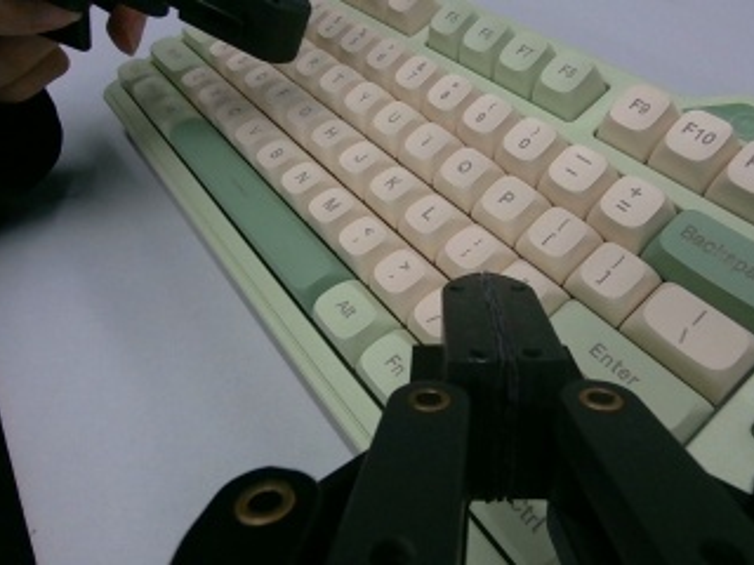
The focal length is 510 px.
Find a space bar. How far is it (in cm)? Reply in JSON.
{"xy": [305, 264], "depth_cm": 15.7}
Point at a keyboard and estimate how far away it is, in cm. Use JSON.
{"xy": [451, 149], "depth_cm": 16.7}
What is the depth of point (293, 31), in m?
0.172
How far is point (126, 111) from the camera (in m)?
0.236
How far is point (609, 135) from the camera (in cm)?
15.5
